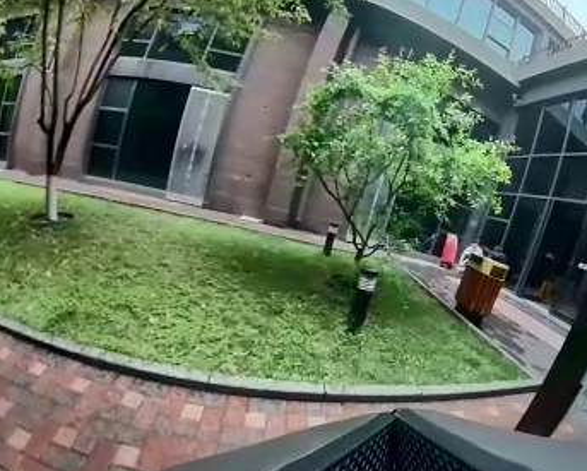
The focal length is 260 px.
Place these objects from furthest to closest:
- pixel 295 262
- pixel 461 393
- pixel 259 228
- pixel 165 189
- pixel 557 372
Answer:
pixel 165 189 → pixel 259 228 → pixel 295 262 → pixel 461 393 → pixel 557 372

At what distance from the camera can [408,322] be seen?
7.096 ft

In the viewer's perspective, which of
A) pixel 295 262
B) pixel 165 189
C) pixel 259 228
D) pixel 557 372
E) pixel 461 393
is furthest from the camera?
pixel 165 189

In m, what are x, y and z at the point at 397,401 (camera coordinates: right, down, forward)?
(0.532, 0.937, 1.175)

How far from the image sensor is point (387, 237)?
8.608 ft

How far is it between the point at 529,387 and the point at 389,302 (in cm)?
164.5

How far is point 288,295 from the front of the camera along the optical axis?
7.770ft

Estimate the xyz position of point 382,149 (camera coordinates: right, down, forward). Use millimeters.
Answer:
(745, -781, 2170)

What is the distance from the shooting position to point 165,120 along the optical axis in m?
5.83

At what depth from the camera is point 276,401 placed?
1147 millimetres

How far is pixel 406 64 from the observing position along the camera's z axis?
2.31 m

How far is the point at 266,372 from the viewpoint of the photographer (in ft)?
4.35

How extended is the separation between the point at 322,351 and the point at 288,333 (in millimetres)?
292

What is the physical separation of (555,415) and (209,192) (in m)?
6.37

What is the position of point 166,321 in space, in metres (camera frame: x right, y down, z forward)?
(-0.834, 0.515, 1.638)

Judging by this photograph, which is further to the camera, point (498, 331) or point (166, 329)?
point (498, 331)

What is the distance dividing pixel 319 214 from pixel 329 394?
4707mm

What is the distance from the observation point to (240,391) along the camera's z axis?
116.5cm

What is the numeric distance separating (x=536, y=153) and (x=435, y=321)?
5580mm

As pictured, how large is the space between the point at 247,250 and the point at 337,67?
238.7 centimetres

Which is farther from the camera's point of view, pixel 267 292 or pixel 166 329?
pixel 267 292

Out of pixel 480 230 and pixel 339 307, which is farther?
pixel 480 230

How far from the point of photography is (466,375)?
1377 mm
